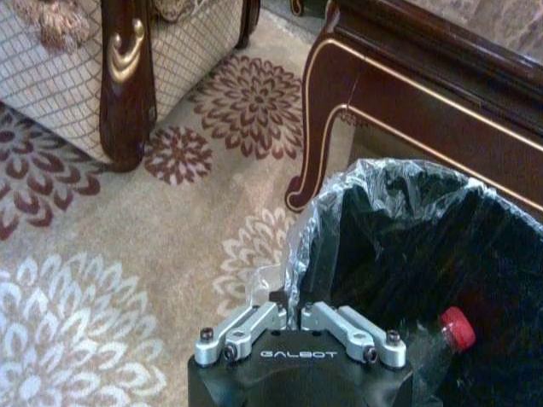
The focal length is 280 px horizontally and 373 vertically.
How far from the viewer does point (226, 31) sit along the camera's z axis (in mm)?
1121

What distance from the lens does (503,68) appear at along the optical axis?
19.46 inches

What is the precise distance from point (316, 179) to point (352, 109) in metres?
0.186

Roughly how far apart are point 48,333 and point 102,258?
0.151 metres

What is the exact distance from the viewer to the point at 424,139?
2.042 feet

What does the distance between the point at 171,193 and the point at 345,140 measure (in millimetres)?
703

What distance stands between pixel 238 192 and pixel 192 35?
40.9 cm

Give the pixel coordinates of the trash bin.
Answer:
(409, 256)

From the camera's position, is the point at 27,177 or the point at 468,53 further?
the point at 27,177

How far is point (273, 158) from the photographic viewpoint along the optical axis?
3.228ft

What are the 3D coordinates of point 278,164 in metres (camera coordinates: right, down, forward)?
(0.027, -0.105, 0.975)

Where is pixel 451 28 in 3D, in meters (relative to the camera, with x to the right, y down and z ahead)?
(0.328, -0.239, 0.495)

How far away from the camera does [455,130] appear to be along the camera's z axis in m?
0.591

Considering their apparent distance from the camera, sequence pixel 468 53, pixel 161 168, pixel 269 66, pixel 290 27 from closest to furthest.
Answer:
1. pixel 468 53
2. pixel 161 168
3. pixel 269 66
4. pixel 290 27

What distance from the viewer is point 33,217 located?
0.677 metres

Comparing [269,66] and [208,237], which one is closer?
[208,237]

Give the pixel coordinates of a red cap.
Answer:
(455, 328)

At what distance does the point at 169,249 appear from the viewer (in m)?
0.714

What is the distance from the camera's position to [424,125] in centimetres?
60.8
